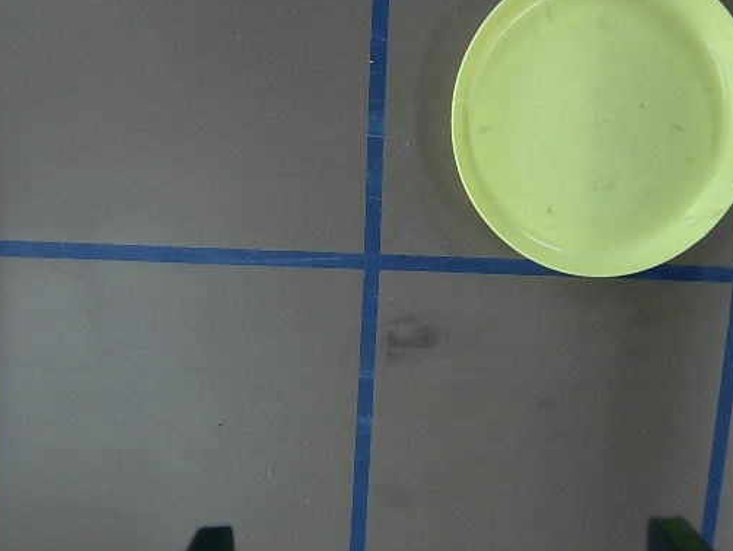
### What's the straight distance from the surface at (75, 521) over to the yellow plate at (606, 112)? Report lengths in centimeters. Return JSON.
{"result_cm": 42.7}

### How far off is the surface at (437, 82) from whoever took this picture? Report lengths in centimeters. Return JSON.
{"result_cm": 40.7}

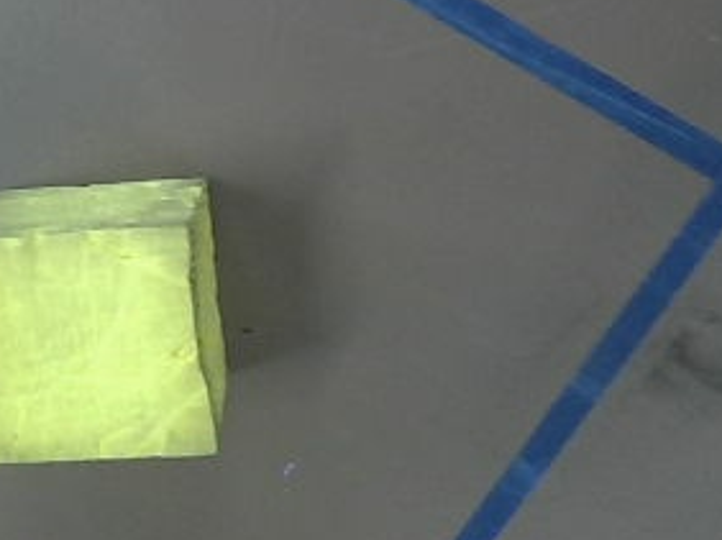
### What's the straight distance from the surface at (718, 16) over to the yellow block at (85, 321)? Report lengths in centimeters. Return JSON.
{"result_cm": 18.5}

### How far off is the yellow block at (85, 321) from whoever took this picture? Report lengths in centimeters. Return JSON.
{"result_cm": 27.7}

